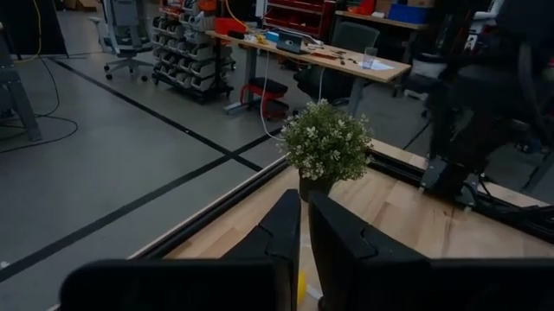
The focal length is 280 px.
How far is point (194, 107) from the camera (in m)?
3.26
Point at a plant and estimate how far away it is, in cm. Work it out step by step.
Location: (327, 137)
Opposite edges: (283, 135), (367, 145)
Size in pixels = √((367 - 283)² + (145 - 135)²) = 85 px
Physical size ≈ 16.5 cm
Distance from the camera = focal length · physical size / size in pixels = 280 · 16.5 / 85 = 54.4 cm
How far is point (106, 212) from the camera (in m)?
1.78
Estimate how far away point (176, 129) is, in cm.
278.3
